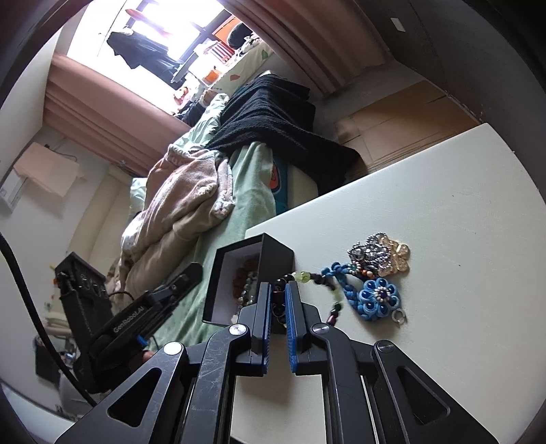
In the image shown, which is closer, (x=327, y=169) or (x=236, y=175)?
(x=236, y=175)

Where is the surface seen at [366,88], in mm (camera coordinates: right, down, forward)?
(591, -956, 1032)

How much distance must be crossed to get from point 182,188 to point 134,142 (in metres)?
1.747

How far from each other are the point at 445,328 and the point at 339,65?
1555 mm

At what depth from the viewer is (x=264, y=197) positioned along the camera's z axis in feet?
1.672

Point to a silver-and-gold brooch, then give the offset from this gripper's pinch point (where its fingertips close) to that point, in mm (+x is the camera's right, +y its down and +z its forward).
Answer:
[382,254], offset (105, -17, 61)

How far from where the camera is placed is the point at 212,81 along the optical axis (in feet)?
4.770

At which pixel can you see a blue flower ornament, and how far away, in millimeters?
(379, 297), 169 millimeters

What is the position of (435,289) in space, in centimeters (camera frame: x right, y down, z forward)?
(14.5, 4.9, 14.5)

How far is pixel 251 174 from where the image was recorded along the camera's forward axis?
52.8cm

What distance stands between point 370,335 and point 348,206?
159 millimetres

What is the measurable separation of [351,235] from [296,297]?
0.160 m

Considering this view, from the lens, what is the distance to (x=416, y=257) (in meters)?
0.172

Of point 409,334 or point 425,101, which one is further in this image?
point 425,101

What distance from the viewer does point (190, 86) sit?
6.195 ft

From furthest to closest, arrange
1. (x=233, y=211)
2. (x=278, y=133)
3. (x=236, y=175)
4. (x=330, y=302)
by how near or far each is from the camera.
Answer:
(x=278, y=133)
(x=236, y=175)
(x=233, y=211)
(x=330, y=302)

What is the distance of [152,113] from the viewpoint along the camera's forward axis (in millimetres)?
1371

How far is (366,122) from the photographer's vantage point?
36.75 inches

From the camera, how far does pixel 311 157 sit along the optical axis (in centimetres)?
71.7
